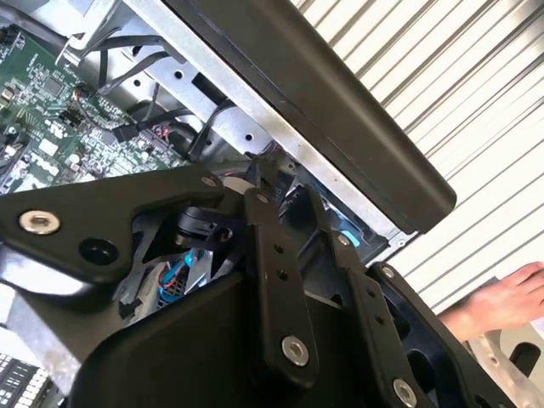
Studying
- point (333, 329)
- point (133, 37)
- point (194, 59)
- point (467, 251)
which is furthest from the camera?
point (467, 251)

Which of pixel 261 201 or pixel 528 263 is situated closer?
pixel 261 201

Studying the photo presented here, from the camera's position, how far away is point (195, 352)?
62 mm

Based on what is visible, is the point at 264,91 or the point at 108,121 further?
the point at 108,121

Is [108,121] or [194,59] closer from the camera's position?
[194,59]

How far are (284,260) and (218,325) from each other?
0.083 ft

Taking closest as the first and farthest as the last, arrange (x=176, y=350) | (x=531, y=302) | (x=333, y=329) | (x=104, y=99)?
1. (x=176, y=350)
2. (x=333, y=329)
3. (x=104, y=99)
4. (x=531, y=302)

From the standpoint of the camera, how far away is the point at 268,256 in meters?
0.086

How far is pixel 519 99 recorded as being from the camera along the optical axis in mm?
337

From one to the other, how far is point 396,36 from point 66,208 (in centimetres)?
32.2

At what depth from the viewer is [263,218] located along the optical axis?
10.3cm

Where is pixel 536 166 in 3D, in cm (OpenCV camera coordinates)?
(29.7, -4.1, 37.1)

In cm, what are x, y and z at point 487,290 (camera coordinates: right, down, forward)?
(39.4, 15.8, 60.6)

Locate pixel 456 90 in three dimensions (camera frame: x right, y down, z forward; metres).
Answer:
(0.184, -0.112, 0.331)

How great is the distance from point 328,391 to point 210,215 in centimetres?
5.9

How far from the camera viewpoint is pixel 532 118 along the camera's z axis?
346 mm

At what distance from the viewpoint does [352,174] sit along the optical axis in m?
0.179

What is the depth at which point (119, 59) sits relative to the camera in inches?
11.47

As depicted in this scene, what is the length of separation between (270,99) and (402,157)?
0.252ft

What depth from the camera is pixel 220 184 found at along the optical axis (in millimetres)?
112

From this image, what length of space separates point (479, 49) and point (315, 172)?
0.256m

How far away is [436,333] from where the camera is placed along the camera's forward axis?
3.72 inches

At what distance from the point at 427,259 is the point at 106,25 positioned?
1.357 feet
